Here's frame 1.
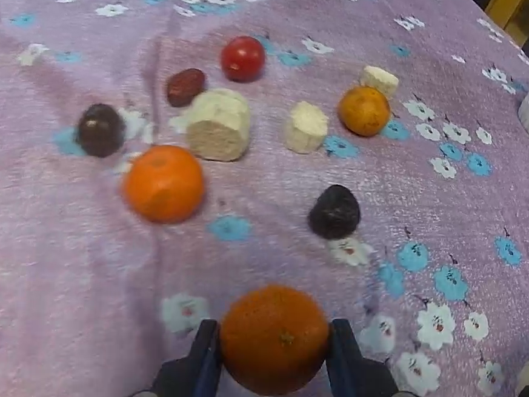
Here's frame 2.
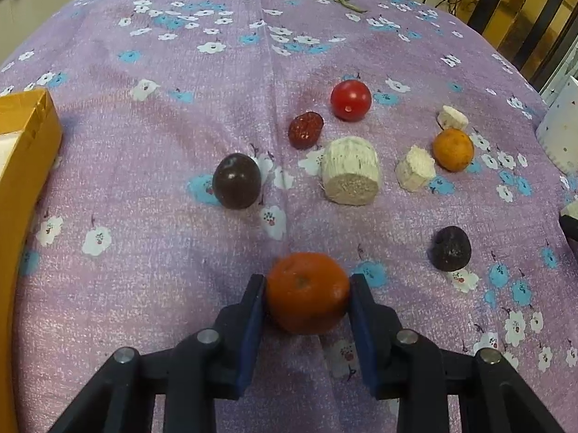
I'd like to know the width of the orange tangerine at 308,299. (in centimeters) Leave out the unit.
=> 3.3
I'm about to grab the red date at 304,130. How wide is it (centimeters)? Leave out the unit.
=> 2.0
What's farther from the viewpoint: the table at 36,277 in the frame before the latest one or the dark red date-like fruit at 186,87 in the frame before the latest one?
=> dark red date-like fruit
